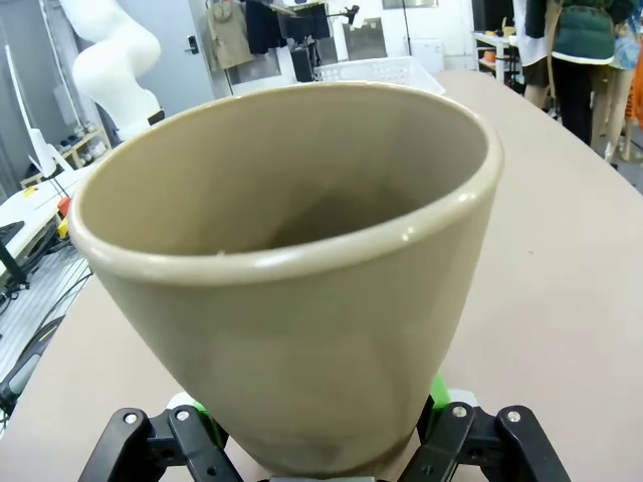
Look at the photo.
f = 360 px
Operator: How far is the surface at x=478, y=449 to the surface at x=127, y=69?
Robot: 78.6 cm
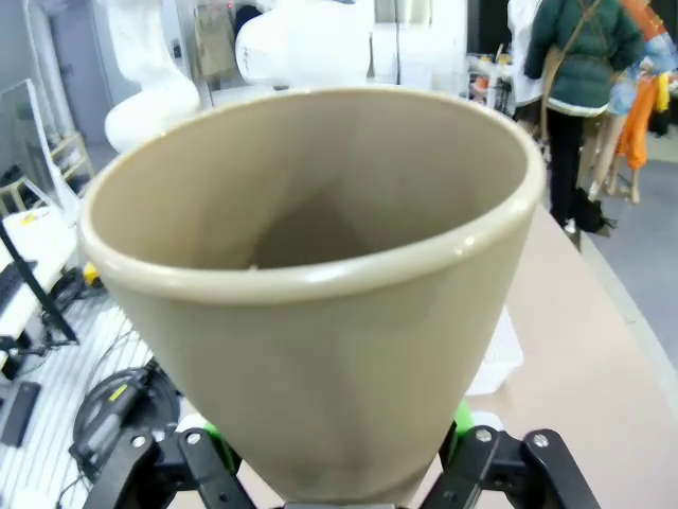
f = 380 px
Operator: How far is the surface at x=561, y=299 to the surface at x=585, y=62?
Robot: 151.7 cm
